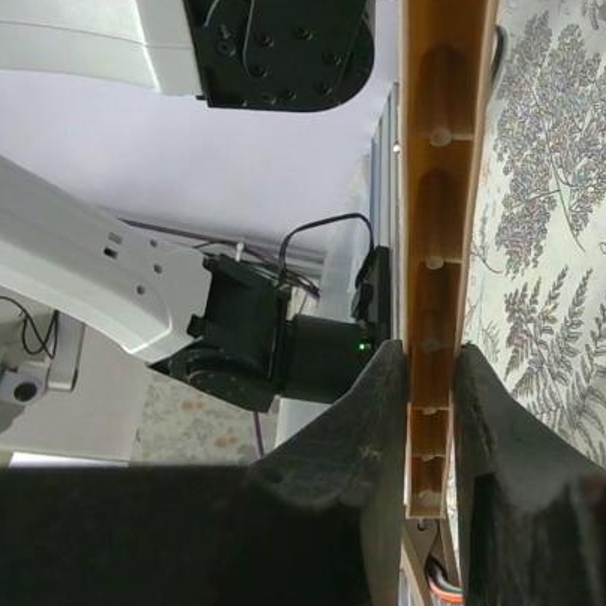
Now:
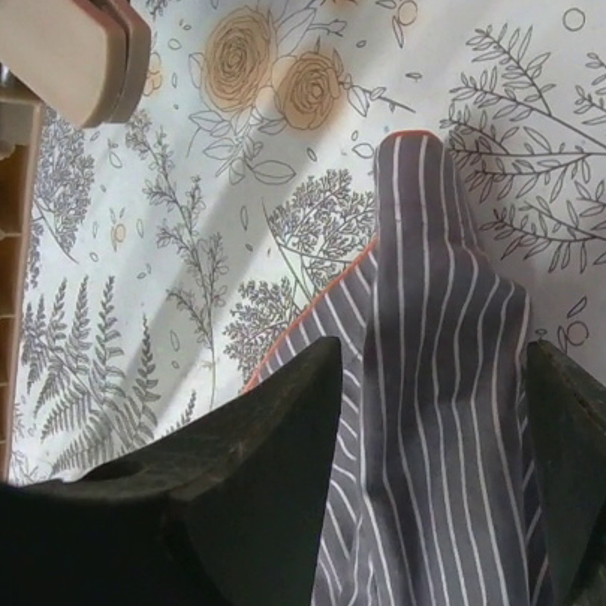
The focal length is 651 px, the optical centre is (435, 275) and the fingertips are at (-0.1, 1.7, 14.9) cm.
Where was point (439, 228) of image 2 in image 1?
out of view
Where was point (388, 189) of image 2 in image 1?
out of view
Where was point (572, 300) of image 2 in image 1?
out of view
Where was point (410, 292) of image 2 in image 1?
out of view
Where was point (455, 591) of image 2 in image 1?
out of view
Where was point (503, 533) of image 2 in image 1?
out of view
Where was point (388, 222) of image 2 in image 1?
out of view
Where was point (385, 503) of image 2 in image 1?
out of view
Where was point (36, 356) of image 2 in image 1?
[520, 344]
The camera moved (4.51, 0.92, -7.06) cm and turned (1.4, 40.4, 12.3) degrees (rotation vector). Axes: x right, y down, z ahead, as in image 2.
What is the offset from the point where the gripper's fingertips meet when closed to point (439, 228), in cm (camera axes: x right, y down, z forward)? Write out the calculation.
Same point in image 1: out of view, so can't triangulate
Depth by eye ≈ 16.0 cm
Right of the camera = (x - centre x) × depth / focal length = (439 - 435) × 16.0 / 651 = 0.1 cm
Down from the camera = (y - centre y) × depth / focal length = (228 - 275) × 16.0 / 651 = -1.2 cm
Offset = (right, down, depth) - fingertips = (0.1, -1.2, 16.0) - (-0.1, 1.7, 14.9) = (0.2, -2.9, 1.1) cm
Between the fingers? no
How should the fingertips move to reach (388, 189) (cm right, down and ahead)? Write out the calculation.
Same point in image 1: out of view, so can't triangulate
Depth by eye ≈ 16.3 cm
Right of the camera = (x - centre x) × depth / focal length = (388 - 435) × 16.3 / 651 = -1.2 cm
Down from the camera = (y - centre y) × depth / focal length = (189 - 275) × 16.3 / 651 = -2.2 cm
Offset = (right, down, depth) - fingertips = (-1.2, -2.2, 16.3) - (-0.1, 1.7, 14.9) = (-1.1, -3.9, 1.4) cm
Between the fingers? no
